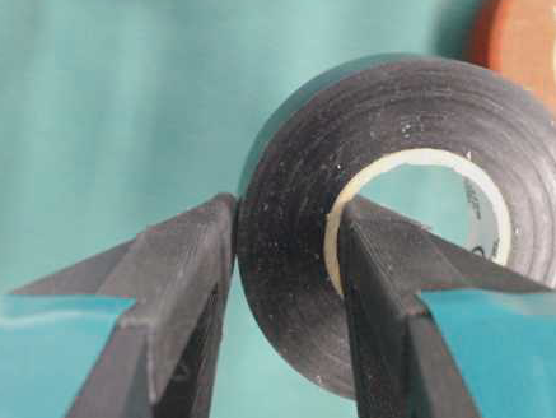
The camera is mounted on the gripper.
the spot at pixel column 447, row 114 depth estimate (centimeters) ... 14.1
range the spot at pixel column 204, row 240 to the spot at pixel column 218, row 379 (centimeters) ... 12.6
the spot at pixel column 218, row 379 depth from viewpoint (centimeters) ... 23.8
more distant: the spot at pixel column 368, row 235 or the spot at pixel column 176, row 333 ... spot at pixel column 368, row 235
